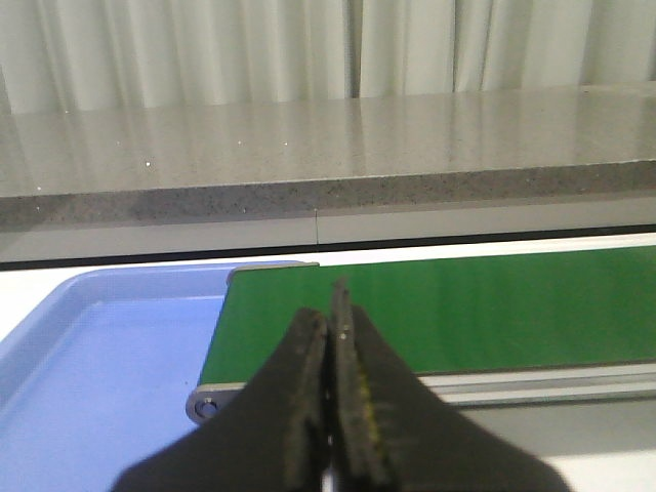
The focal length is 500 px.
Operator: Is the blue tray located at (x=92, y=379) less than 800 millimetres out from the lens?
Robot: Yes.
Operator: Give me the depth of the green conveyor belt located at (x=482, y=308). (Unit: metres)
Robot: 0.360 metres.
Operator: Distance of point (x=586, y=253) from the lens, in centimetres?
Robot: 42.7 centimetres.
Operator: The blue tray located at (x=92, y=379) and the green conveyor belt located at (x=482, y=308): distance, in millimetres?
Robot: 308 millimetres.
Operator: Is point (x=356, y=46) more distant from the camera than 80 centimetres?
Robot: Yes.
